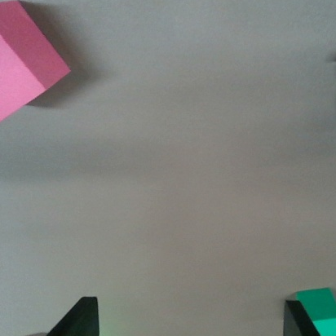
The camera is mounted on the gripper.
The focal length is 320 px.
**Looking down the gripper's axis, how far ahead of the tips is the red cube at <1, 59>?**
Looks like 0.06 meters.

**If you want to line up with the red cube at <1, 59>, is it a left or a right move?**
I'd say left.

